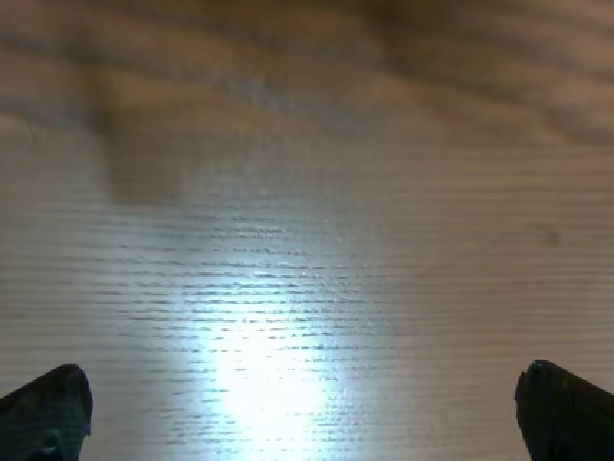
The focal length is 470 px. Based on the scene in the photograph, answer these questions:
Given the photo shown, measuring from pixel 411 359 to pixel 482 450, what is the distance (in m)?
0.064

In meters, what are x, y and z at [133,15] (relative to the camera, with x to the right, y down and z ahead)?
(-0.050, -0.062, 0.132)

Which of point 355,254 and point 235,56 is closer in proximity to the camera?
point 235,56

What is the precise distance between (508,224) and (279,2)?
0.367 ft

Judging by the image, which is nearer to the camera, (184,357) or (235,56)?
(235,56)

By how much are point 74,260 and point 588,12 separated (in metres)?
0.189

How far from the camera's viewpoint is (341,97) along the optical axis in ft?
0.489

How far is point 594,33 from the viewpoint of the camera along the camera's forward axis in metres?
0.155

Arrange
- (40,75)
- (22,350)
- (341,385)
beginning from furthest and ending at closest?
(341,385), (22,350), (40,75)

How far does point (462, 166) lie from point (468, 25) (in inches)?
1.81

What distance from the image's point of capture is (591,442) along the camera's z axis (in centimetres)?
7.4

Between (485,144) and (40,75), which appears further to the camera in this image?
(485,144)

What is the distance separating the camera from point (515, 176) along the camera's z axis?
0.168 meters

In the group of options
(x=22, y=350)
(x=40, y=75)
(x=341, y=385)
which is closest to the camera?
(x=40, y=75)

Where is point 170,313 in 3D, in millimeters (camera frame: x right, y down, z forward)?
(-48, 29, 165)

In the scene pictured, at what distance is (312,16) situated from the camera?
14.0 centimetres

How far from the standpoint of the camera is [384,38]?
145 millimetres

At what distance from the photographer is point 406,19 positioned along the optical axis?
0.144 meters

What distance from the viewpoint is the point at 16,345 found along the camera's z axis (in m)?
0.160

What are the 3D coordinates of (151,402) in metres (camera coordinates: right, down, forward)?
(-0.058, 0.065, 0.176)

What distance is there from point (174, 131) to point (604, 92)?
14.8cm

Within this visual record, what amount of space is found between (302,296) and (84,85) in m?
0.099

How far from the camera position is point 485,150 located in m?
0.163
